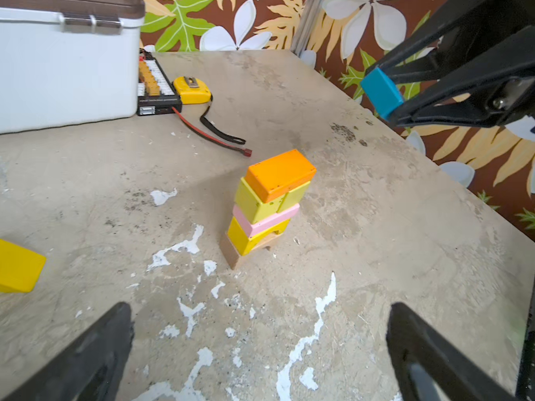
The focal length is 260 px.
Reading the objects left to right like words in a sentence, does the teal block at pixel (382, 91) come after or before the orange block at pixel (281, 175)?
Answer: after
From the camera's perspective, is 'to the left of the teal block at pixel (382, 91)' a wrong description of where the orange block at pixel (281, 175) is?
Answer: no
